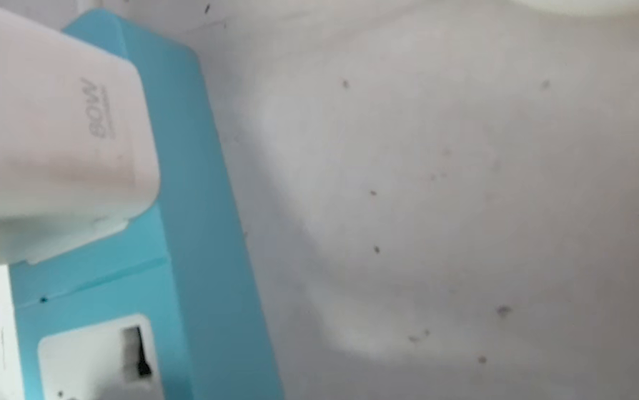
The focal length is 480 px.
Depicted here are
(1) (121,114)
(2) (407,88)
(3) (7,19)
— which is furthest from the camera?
(2) (407,88)

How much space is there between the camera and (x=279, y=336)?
0.374 feet

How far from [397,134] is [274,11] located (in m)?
0.04

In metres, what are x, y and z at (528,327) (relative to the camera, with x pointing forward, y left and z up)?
(0.100, -0.034, -0.020)

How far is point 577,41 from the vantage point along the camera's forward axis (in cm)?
9.6

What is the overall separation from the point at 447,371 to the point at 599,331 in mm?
24

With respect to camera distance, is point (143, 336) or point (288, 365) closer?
point (143, 336)

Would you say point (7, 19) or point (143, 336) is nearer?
point (7, 19)

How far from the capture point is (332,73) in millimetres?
110

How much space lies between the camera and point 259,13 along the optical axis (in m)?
0.12

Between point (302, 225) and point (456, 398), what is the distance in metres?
0.04

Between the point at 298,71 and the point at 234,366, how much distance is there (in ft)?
0.20

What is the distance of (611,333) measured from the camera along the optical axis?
0.10 m

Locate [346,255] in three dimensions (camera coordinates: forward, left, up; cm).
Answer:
(11.0, -0.4, -1.1)

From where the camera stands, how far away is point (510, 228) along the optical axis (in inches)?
3.95

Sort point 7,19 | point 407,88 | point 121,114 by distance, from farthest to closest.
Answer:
point 407,88, point 121,114, point 7,19

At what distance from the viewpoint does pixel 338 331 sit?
0.11 meters

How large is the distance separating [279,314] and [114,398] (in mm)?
41

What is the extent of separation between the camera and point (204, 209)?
4.06 inches

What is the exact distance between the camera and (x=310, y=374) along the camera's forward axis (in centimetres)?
11.2

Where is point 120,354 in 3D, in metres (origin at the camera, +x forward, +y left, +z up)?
(0.089, 0.039, -0.029)

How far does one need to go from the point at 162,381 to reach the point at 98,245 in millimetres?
28

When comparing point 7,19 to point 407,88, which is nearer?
point 7,19
